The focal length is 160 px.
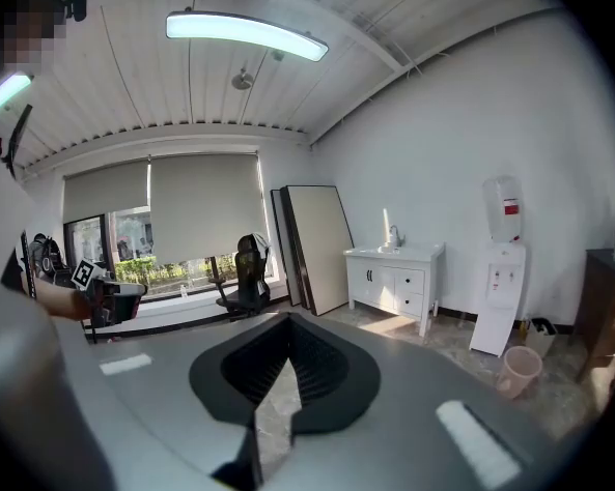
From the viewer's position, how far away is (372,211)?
2.077m

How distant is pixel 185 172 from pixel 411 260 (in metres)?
3.097

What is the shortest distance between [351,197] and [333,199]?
0.288 m

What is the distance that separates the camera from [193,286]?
6.677 ft

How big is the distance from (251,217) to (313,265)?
1.273 metres

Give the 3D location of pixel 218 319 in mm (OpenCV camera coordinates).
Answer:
(-1278, 1101, 1970)

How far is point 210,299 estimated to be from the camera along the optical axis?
74.79 inches

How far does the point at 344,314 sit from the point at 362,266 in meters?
0.680

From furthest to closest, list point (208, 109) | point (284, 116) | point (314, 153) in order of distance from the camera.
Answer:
point (314, 153)
point (284, 116)
point (208, 109)

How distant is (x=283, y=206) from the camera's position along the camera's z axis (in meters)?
2.305

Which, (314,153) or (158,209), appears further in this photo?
(314,153)

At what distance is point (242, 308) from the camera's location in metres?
1.563

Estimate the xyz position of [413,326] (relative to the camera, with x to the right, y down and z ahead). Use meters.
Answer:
(1.138, 0.876, 1.431)

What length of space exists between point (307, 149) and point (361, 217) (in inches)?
67.21

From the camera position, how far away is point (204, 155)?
6.445 ft

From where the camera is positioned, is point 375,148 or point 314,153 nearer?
point 375,148

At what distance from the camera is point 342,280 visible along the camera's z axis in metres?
2.266

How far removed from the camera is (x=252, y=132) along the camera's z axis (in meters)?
2.074

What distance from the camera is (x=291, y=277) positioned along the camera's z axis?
7.727 ft

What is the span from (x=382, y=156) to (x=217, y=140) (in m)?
2.402

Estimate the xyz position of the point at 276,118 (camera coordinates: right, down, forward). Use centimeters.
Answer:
(-46.6, -201.7, 201.9)

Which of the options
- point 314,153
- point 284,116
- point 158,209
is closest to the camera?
point 158,209

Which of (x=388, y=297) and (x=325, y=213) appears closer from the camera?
(x=388, y=297)
